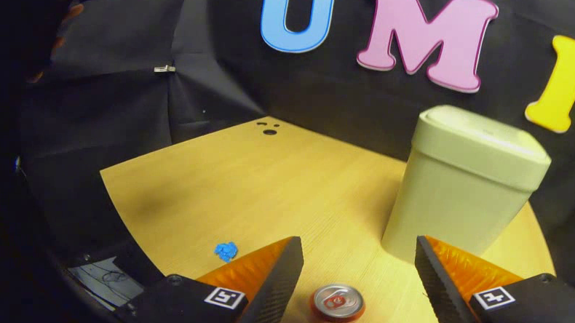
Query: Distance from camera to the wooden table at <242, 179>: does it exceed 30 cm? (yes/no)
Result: Yes.
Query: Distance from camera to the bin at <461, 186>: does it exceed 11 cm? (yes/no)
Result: Yes.
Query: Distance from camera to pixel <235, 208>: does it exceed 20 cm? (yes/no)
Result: Yes.
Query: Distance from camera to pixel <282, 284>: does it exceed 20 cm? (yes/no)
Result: No.
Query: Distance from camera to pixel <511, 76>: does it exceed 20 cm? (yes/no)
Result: Yes.
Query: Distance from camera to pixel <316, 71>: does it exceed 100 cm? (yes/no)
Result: No.
